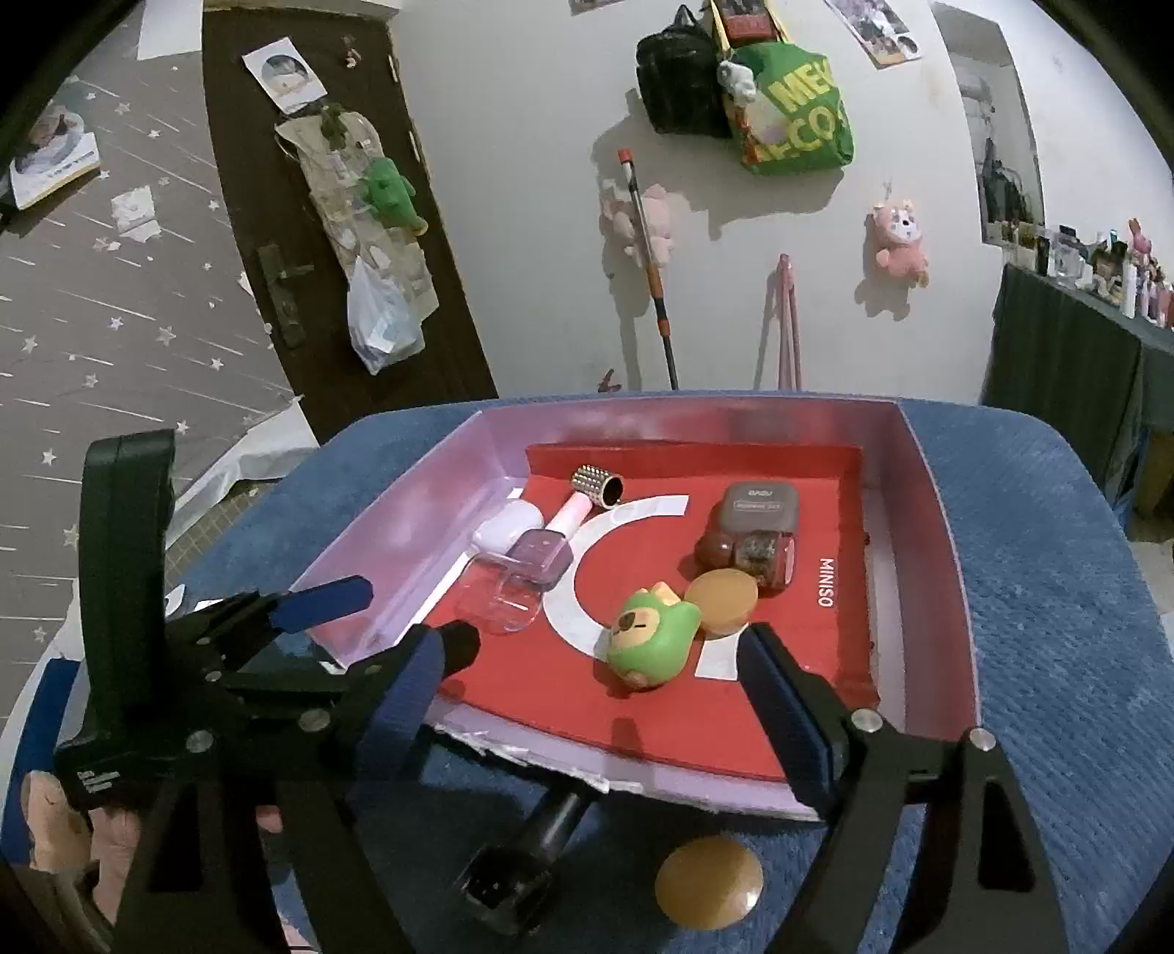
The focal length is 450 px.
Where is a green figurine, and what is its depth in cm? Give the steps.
Pixel: (650, 641)
Edges: (630, 686), (674, 592)
Size in pixels = √((674 - 630)² + (686 - 592)²) = 104 px
Real size ≈ 4.7 cm
Depth = focal length × real size / size in pixels = 450 × 4.7 / 104 = 20.3 cm
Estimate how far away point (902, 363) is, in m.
1.124
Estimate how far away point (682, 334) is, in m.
1.329
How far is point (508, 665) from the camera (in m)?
0.231
